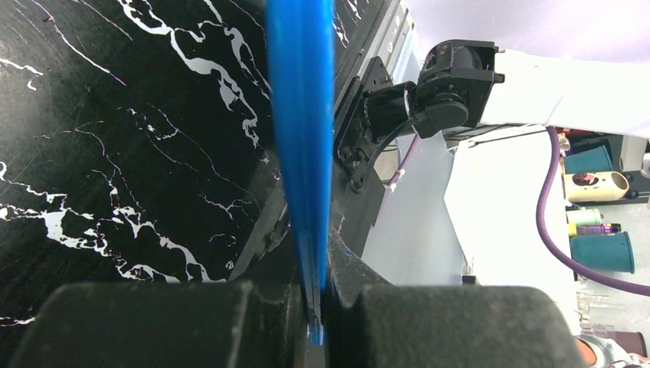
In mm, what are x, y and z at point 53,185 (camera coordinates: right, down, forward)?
(-129, -1, 159)

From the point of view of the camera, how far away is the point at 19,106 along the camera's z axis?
0.152 meters

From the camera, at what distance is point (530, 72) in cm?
31.4

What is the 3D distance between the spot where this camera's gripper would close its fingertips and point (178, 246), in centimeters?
10.6

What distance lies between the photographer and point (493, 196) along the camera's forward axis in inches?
34.87

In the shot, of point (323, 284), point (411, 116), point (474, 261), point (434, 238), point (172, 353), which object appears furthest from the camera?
point (474, 261)

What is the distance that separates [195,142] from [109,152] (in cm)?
5.6

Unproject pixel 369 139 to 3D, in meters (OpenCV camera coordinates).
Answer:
(0.062, -0.059, 0.405)

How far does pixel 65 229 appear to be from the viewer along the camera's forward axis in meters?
0.162

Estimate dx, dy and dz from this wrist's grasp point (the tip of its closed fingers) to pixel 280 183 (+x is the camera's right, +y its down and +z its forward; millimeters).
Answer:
(-32, -21, 141)

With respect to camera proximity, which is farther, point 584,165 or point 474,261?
point 584,165

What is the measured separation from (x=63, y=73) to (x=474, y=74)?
0.321 metres

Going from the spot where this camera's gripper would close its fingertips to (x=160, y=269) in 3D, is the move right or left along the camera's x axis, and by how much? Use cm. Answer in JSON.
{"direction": "left", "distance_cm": 9.2}

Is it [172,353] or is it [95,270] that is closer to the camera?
[172,353]

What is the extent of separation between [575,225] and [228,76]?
8.960 ft

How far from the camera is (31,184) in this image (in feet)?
0.502

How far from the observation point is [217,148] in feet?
0.785

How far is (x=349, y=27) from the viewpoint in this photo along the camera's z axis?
423 millimetres

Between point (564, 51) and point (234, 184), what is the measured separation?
624 mm

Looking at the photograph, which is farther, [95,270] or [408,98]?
[408,98]

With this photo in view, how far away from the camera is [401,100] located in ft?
1.220

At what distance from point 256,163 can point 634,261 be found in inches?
104.90

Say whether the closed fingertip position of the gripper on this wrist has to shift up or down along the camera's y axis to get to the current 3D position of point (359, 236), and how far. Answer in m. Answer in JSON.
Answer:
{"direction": "down", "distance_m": 0.039}

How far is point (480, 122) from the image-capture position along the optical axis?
0.345m

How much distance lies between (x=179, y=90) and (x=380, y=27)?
15.17 inches

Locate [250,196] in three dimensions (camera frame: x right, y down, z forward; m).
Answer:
(-0.054, 0.007, 0.260)

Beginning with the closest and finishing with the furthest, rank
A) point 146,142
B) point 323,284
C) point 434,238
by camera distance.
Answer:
point 323,284, point 146,142, point 434,238
